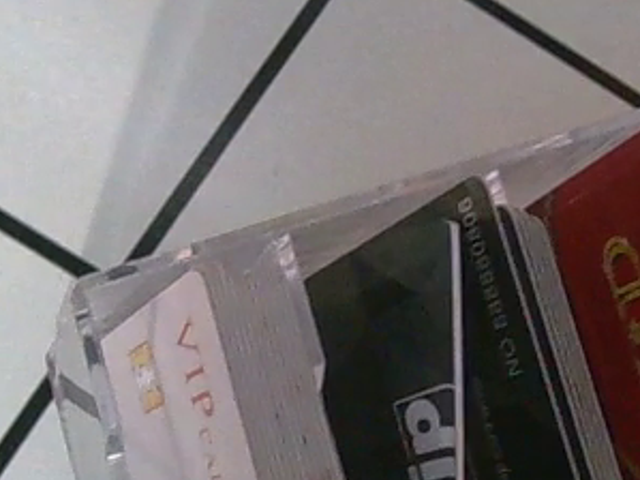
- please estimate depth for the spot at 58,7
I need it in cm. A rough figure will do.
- 20 centimeters
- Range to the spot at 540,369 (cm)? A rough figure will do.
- 11 centimeters
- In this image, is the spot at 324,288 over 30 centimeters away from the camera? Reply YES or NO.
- NO
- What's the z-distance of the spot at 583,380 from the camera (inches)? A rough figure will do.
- 4 inches
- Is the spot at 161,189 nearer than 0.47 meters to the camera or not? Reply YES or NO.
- YES
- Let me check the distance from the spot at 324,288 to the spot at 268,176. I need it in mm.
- 64 millimeters
